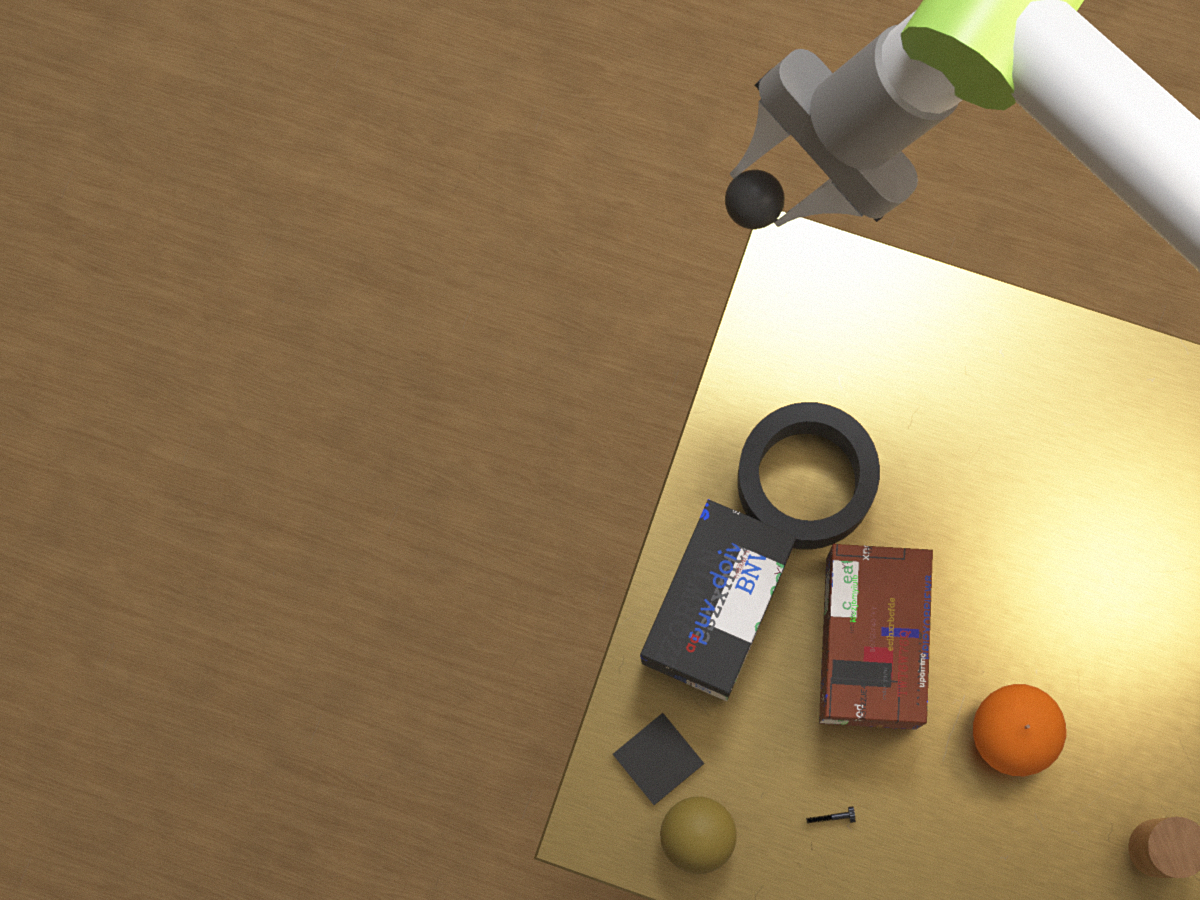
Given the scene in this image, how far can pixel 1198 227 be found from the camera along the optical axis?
1137 mm

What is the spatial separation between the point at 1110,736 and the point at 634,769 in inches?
14.15

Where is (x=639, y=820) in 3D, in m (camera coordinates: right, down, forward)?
(0.030, 0.279, 1.627)

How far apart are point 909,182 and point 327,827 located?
4.723 feet

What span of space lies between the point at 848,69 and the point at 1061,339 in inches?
18.20

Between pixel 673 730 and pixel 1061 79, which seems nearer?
pixel 1061 79

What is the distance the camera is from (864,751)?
1631 mm

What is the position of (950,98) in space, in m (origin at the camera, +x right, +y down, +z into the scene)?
(0.205, -0.206, 1.263)

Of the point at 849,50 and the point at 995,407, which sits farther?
the point at 849,50

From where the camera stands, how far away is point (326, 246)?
268.7cm

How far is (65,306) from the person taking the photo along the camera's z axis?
8.807ft

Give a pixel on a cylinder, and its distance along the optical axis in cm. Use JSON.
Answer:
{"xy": [1166, 847], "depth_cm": 154.1}

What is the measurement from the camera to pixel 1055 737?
1573 mm

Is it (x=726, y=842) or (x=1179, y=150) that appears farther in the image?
(x=726, y=842)

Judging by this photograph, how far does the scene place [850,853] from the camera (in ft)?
5.305

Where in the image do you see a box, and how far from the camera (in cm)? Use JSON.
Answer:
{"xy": [717, 599], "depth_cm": 158.0}

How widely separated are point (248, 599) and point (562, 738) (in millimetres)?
415

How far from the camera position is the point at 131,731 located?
8.466 feet

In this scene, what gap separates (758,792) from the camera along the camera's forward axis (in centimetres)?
162.8
